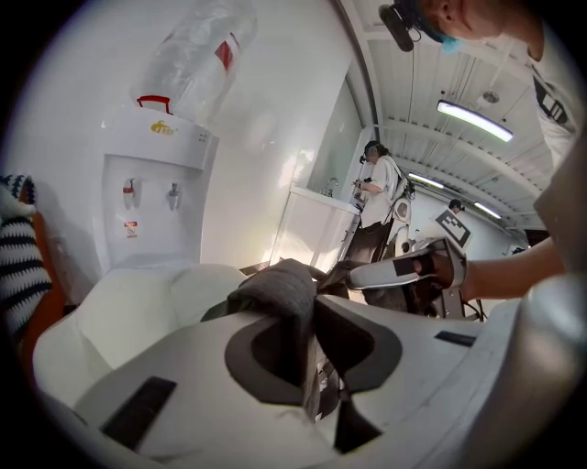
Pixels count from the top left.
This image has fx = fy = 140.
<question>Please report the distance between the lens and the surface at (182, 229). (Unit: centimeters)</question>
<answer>about 31.1 centimeters</answer>
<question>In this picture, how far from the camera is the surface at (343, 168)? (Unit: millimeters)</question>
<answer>about 2276 millimeters</answer>
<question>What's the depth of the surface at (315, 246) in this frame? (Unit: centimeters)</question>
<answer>about 103.6 centimeters</answer>
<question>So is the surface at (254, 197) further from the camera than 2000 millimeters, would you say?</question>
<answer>no</answer>
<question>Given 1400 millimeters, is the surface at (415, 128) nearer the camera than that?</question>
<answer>no</answer>
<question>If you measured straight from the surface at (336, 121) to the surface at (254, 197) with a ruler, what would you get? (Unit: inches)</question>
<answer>about 62.2 inches</answer>
